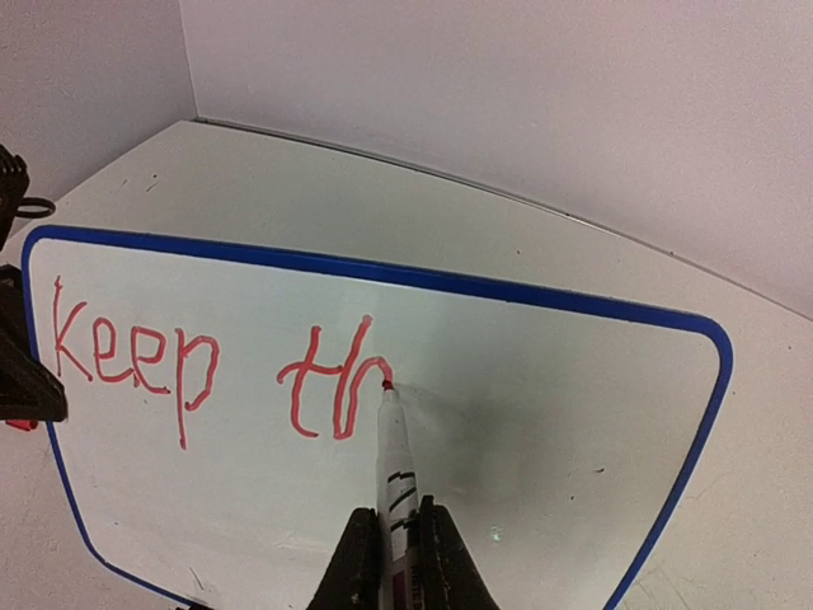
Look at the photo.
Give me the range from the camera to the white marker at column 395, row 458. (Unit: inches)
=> 4.3
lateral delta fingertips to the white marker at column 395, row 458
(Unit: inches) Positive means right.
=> -0.1
